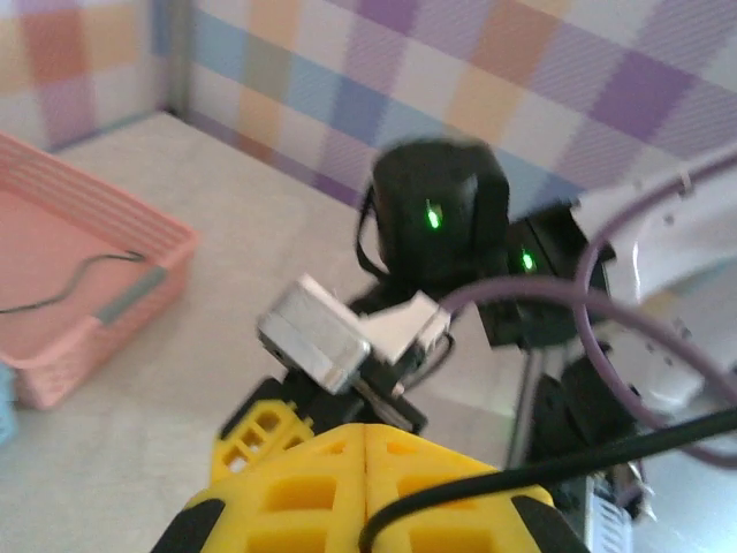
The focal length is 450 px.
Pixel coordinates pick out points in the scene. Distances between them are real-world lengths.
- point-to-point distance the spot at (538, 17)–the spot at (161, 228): 52 cm
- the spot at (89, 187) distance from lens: 50 cm
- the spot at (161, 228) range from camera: 49 cm
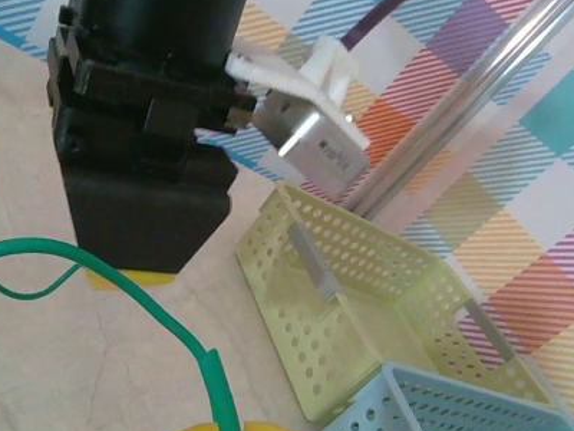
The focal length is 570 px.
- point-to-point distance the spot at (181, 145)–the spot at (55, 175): 29 cm
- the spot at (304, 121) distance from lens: 23 cm
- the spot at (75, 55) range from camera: 17 cm
